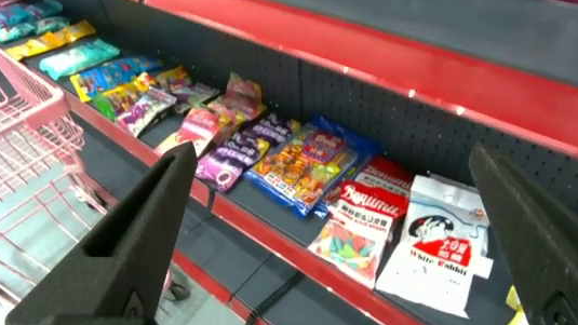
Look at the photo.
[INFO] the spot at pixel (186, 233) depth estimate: 114 centimeters
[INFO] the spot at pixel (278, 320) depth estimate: 95 centimeters
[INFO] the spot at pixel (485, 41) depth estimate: 26 centimeters
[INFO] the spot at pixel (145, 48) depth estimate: 118 centimeters
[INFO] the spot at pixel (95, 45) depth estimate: 119 centimeters
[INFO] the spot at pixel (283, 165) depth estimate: 72 centimeters
